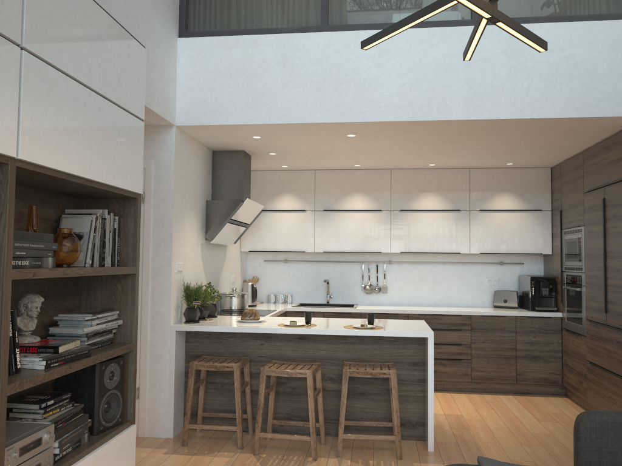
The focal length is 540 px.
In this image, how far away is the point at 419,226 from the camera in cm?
599

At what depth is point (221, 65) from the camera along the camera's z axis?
4.19 m

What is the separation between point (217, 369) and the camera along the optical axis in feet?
12.9

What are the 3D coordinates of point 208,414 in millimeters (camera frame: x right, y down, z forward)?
(-801, 1419, 4216)

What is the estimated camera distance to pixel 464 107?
13.0 ft

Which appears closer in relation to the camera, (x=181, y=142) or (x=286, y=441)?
(x=286, y=441)

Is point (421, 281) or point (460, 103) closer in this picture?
point (460, 103)

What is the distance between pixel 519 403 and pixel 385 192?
8.38 ft

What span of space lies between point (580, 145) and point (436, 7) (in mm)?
3801

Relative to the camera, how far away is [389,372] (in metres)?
3.74

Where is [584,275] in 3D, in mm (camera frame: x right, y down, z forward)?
(2498, 392, 4928)

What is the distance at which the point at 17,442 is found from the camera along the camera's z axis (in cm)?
190

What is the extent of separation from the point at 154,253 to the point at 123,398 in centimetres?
164

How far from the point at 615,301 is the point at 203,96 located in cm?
363

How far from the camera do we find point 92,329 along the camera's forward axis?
2.49 m

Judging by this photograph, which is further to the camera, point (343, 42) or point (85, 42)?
point (343, 42)

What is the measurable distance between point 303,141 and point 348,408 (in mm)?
2256

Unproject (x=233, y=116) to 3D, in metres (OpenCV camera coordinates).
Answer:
(-0.60, -0.90, 4.16)

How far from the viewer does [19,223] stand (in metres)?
2.36

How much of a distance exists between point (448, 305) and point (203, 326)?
3213 mm

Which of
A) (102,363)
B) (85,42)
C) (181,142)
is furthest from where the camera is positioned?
(181,142)

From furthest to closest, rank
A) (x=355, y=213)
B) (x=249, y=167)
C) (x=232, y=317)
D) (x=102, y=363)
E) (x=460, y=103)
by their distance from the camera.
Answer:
(x=355, y=213), (x=249, y=167), (x=232, y=317), (x=460, y=103), (x=102, y=363)

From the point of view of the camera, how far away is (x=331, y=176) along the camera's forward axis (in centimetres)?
614
